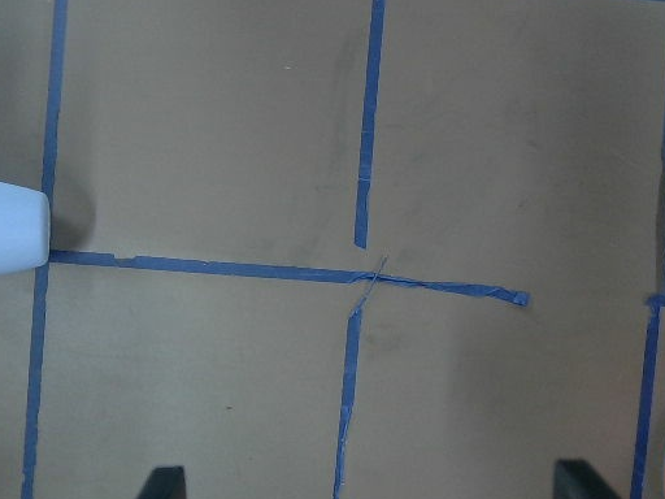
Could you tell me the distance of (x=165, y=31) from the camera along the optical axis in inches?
18.05

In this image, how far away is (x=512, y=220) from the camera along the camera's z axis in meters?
0.47

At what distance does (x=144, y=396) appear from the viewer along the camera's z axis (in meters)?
0.46

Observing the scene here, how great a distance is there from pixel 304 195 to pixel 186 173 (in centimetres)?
9.2

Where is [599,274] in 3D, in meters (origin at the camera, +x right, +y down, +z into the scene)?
(0.209, 0.020, 0.476)

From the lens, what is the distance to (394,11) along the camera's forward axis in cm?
46.5

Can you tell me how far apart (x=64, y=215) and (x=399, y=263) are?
0.855 feet

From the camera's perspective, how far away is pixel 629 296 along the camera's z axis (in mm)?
477

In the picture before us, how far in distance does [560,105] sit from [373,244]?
7.09 inches

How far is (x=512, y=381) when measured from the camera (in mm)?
475

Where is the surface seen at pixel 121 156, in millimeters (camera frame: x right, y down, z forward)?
(-162, -71, 459)

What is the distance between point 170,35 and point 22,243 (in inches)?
7.43

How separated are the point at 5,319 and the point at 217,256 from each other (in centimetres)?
17.0

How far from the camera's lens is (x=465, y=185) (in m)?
0.47

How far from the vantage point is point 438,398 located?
0.47m

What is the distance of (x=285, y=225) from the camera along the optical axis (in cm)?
46.5

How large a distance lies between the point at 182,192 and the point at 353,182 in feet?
0.43

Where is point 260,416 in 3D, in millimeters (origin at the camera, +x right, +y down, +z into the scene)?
(-56, 130, 467)
